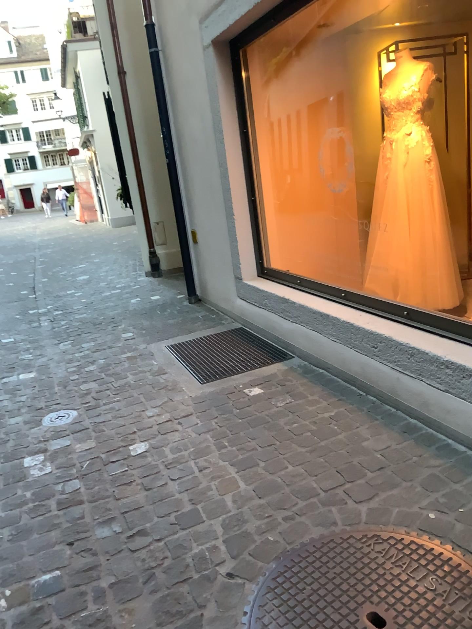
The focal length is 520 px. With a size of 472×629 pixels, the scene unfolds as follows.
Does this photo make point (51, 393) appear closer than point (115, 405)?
No

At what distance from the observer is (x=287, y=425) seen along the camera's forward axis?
251 centimetres

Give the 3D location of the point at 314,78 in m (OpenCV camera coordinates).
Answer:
(0.58, -1.67, 3.80)

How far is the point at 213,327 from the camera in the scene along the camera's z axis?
4.32 m

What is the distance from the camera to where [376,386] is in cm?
260

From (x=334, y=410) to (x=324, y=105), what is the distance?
2.38 m

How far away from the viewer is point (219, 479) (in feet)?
7.03

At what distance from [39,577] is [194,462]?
775 mm

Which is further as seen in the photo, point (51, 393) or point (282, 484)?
point (51, 393)

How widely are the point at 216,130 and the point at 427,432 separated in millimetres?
2681

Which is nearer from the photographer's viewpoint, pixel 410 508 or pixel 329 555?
pixel 329 555

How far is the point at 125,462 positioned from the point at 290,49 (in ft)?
9.85

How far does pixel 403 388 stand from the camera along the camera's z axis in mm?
2398

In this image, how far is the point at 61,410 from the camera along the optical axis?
304cm

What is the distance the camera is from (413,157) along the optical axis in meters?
3.43

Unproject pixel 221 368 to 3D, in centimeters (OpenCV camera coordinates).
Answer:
(-9, 39, 338)

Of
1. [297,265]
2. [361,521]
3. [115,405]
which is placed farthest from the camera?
[297,265]

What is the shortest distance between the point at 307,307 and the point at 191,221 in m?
2.01

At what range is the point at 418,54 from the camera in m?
3.33

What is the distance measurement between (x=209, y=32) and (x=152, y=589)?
3412 mm

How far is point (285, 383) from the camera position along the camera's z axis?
119 inches

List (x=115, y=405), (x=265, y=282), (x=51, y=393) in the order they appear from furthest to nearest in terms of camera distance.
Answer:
(x=265, y=282), (x=51, y=393), (x=115, y=405)

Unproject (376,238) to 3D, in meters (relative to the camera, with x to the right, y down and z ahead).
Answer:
(0.98, -0.48, 3.64)
